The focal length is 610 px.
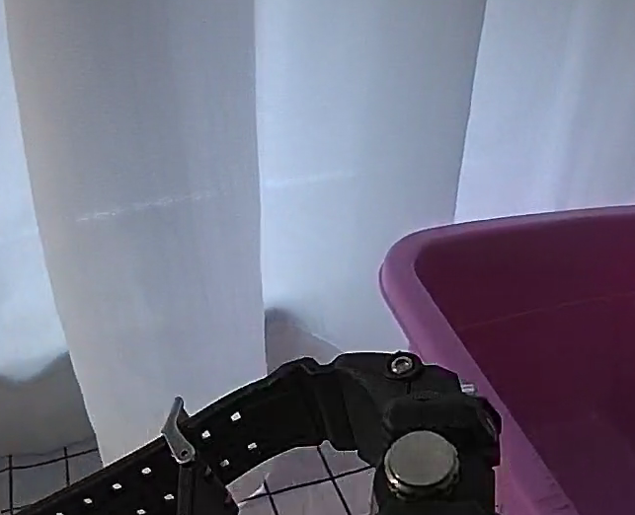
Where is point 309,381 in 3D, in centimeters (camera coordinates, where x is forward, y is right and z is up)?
(11.1, -0.2, -2.3)

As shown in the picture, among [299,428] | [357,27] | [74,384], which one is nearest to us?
[299,428]

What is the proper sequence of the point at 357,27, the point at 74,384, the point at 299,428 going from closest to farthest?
the point at 299,428 < the point at 357,27 < the point at 74,384

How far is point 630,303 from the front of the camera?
1.267 feet

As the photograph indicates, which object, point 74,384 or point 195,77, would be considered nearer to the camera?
point 195,77

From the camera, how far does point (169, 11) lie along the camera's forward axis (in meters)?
0.209

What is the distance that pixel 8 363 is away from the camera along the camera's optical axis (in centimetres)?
35.8

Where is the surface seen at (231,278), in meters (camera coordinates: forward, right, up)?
(0.290, -0.041, -0.010)

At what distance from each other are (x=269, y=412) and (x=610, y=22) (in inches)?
13.17

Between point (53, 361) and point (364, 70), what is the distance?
0.264 meters

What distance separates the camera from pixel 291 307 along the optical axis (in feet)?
1.338

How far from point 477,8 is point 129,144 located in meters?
0.172

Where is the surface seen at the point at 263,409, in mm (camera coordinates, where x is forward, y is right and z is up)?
(111, -10, -28)

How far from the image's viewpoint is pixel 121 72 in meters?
0.211

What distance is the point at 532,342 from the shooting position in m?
0.377

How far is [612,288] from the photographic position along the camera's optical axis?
37.7 centimetres

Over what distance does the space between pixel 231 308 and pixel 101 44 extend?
0.145 metres

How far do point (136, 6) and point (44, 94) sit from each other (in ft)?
0.158

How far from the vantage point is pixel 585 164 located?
14.79 inches

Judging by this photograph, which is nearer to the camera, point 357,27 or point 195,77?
point 195,77

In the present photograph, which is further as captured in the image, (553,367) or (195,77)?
(553,367)

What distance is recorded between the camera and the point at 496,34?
1.064ft

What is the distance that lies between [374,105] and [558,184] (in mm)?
156
